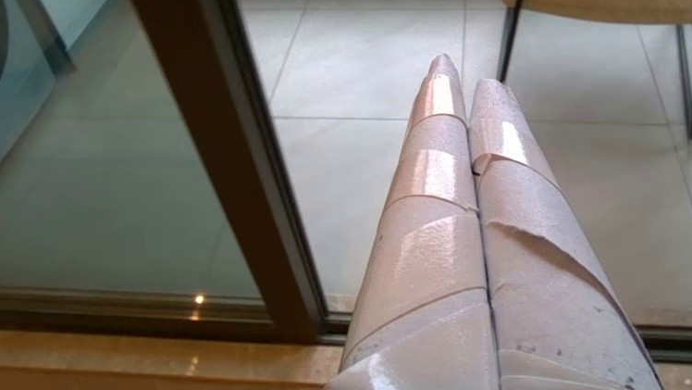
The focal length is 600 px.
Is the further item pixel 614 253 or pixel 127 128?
pixel 614 253

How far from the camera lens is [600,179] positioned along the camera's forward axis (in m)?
1.564

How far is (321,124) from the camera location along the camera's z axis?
185.7cm

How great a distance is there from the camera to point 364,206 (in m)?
1.631

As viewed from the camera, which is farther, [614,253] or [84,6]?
[614,253]

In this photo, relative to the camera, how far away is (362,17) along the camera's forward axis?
2193 mm

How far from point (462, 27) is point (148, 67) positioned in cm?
150.0

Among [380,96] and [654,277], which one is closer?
[654,277]

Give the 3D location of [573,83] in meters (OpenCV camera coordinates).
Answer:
(0.725, -0.351, 1.820)

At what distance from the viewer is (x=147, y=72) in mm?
815

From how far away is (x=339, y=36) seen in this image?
2.136 meters

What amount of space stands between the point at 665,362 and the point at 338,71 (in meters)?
1.312

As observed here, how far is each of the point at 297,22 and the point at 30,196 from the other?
1328 millimetres

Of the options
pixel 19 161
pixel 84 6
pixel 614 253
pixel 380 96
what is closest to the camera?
pixel 84 6

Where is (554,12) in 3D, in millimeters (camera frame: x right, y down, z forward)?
(546, -474, 1484)

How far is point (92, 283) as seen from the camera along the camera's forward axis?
1.333 metres

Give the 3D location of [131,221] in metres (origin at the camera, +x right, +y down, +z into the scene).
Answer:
(-0.378, 0.047, 1.121)

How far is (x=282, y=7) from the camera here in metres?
2.292

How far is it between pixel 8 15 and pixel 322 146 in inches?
42.39

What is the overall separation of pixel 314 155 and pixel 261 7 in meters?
0.842

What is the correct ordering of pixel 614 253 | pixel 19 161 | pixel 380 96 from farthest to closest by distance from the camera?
pixel 380 96 > pixel 614 253 > pixel 19 161

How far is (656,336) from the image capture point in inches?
48.18

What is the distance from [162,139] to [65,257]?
0.493 meters
